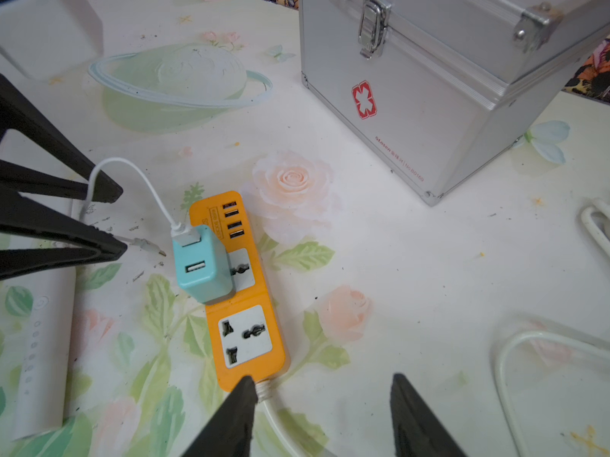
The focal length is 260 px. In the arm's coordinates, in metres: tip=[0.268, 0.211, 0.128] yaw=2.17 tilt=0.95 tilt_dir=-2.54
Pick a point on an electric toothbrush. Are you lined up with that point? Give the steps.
Electric toothbrush: at (42, 356)
Spot straight below the gripper: (323, 384)
Offset right in the image: about -0.209 m
Offset up in the image: about 0.015 m
Image right, in the arm's axes = (cos(yaw), sin(yaw)) = (cos(2.17), sin(2.17)) = (-0.564, 0.826)
Image up, in the arm's axes = (-sin(yaw), cos(yaw)) = (-0.826, -0.564)
Move = offset right * image right + offset up * image up = -0.209 * (-0.564, 0.826) + 0.015 * (-0.826, -0.564) = (0.105, -0.181) m
Target = tip + move = (0.268, 0.211) + (0.105, -0.181) = (0.373, 0.030) m
Distance to move = sqrt(0.105^2 + (-0.181)^2) = 0.209 m
Lined up (within 0.02 m)? 0.209 >= 0.02, so no
